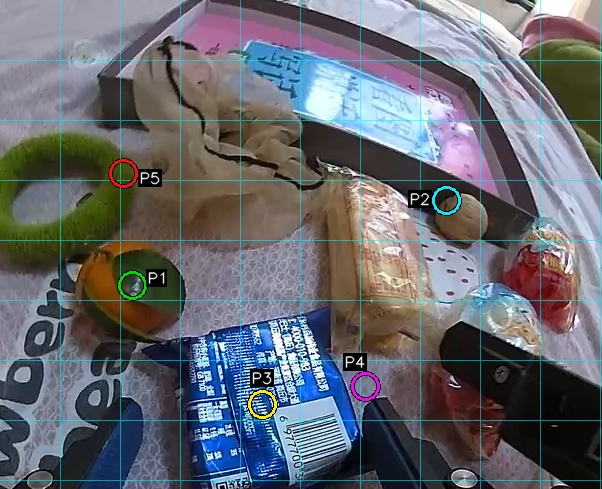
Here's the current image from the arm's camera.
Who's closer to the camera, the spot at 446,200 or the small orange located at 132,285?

The nearer one is the small orange located at 132,285.

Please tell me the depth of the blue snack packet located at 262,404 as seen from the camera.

The depth is 9.9 cm.

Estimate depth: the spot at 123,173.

Depth: 15.6 cm.

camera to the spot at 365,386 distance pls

13.6 cm or so.

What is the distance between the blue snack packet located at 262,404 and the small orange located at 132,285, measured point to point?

About 5.8 cm apart.

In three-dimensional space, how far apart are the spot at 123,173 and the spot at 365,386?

Estimated: 13.9 cm.

